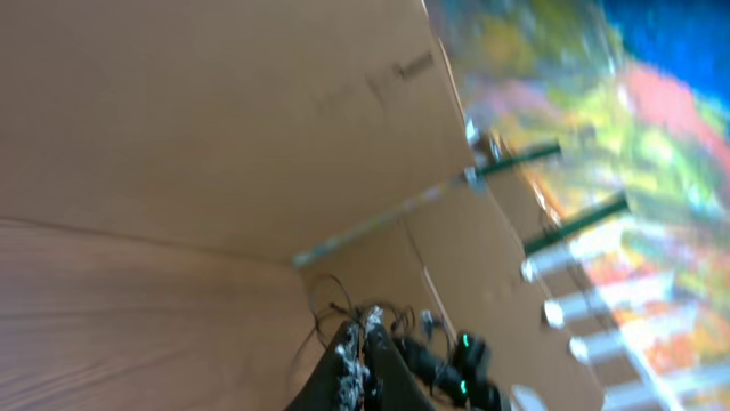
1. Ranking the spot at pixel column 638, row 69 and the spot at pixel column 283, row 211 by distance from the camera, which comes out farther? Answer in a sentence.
The spot at pixel column 638, row 69 is farther.
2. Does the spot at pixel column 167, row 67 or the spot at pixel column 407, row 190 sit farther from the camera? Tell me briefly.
The spot at pixel column 407, row 190, I'd say.
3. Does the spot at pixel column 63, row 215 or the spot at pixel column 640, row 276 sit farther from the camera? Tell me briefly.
The spot at pixel column 640, row 276, by depth.
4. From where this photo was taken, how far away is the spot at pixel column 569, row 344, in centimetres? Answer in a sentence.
It's roughly 104.6 cm from the lens.
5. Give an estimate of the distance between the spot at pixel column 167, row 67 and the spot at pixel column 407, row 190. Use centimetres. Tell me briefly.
Just about 78.7 cm.
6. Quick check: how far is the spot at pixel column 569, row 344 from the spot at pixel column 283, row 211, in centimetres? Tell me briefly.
Looks like 88.5 cm.
